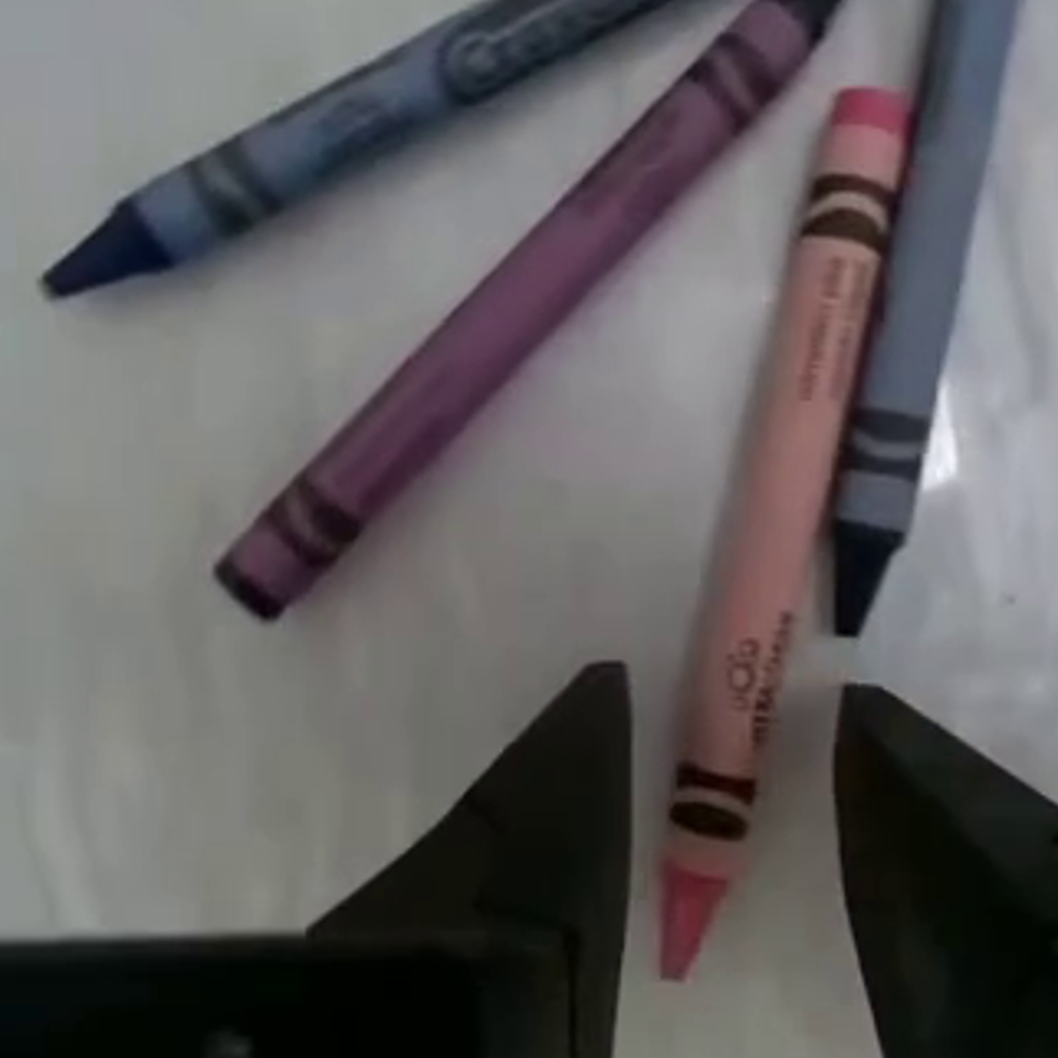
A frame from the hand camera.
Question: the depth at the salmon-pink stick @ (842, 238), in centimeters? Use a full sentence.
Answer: In camera coordinates, the salmon-pink stick @ (842, 238) has a depth of 10.5 centimeters.

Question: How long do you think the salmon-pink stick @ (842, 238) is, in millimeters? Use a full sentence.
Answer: The span of the salmon-pink stick @ (842, 238) along its longest direction is 91 millimeters.

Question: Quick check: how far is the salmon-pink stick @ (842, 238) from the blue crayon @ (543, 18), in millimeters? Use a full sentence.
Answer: Measured in 3D, the distance from the salmon-pink stick @ (842, 238) to the blue crayon @ (543, 18) is 36 millimeters.

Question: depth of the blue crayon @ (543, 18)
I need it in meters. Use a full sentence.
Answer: Along the camera's viewing axis, the blue crayon @ (543, 18) is 0.104 meters out.

